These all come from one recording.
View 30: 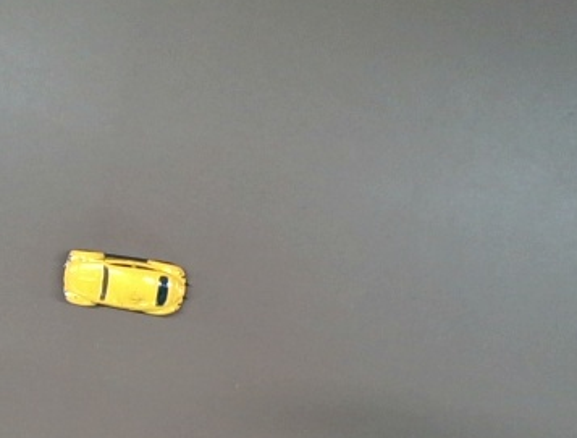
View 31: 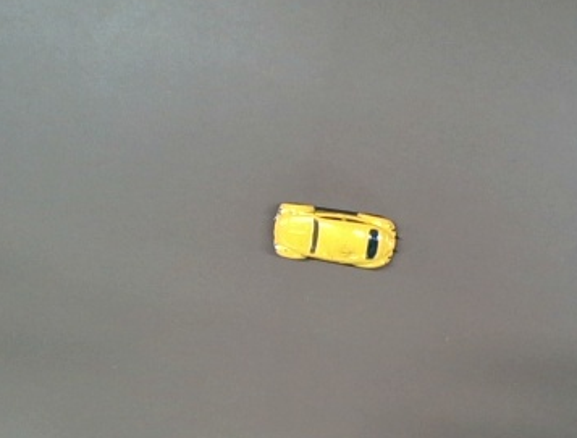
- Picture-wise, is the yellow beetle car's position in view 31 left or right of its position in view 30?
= right
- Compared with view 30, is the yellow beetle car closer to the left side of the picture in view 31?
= no
